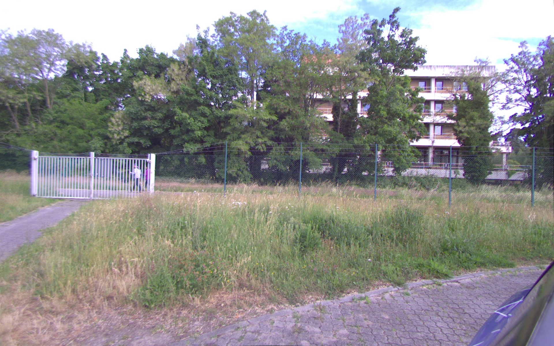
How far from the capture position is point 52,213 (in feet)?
28.6

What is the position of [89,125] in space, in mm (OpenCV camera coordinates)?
(-14969, -3436, 23315)

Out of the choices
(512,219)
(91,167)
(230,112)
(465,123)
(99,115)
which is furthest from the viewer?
(99,115)

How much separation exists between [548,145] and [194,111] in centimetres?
2857

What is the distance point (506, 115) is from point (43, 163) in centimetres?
3225

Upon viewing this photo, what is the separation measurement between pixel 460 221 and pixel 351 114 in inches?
726

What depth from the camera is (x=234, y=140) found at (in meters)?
20.2

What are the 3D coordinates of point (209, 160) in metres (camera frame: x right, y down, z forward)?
(-5.74, -0.83, 25.93)

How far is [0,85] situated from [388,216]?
33.0 m

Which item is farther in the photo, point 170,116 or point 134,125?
point 170,116

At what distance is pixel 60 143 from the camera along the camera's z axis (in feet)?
74.3

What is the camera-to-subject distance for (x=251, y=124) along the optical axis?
85.9 ft

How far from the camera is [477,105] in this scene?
80.8 ft

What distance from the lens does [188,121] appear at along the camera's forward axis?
20.3 m

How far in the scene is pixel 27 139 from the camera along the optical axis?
2276 centimetres

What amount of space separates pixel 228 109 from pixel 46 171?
39.1 feet

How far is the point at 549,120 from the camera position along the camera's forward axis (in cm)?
2305

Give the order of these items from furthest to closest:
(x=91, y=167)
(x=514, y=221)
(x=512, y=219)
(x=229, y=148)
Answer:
(x=229, y=148) > (x=91, y=167) > (x=512, y=219) > (x=514, y=221)

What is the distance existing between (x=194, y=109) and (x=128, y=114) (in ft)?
15.8

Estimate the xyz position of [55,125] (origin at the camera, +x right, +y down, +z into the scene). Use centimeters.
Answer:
(-2043, -397, 2684)

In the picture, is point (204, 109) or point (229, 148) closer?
point (204, 109)

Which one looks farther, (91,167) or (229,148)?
(229,148)

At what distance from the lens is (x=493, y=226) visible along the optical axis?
6.13 meters
